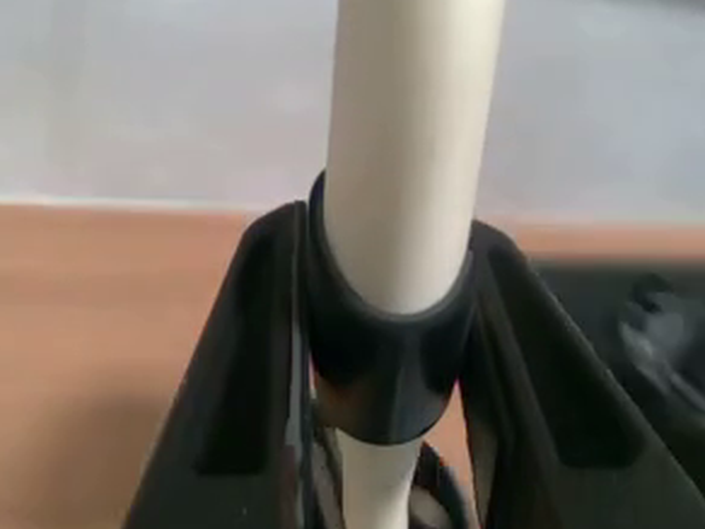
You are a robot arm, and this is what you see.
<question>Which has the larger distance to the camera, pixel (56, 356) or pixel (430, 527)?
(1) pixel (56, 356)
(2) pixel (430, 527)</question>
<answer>1</answer>
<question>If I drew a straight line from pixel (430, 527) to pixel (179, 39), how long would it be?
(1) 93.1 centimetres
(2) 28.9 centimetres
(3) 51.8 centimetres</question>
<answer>3</answer>
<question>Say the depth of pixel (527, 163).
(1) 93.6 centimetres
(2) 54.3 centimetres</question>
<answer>1</answer>
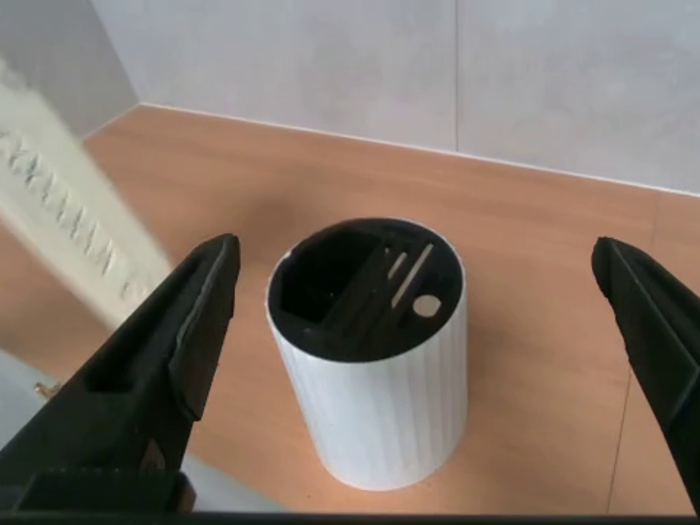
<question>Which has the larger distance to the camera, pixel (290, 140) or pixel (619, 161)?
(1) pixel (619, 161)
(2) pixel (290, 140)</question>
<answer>2</answer>
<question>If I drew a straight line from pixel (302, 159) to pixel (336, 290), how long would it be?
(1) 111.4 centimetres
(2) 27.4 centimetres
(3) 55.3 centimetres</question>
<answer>3</answer>
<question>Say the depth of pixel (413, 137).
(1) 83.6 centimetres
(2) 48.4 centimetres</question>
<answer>1</answer>
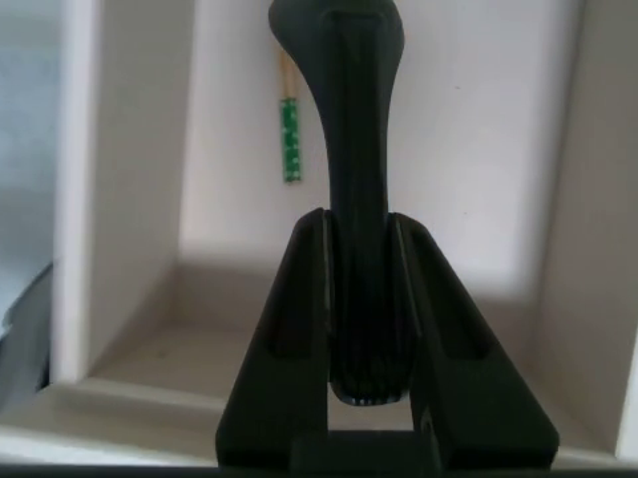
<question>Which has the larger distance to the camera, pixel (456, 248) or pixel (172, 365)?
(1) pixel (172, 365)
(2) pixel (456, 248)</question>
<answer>2</answer>
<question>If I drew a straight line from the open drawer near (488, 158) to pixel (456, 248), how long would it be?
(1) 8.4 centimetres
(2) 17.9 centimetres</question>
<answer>1</answer>
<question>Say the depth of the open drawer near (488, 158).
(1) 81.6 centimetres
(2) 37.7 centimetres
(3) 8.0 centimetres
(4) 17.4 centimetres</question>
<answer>2</answer>
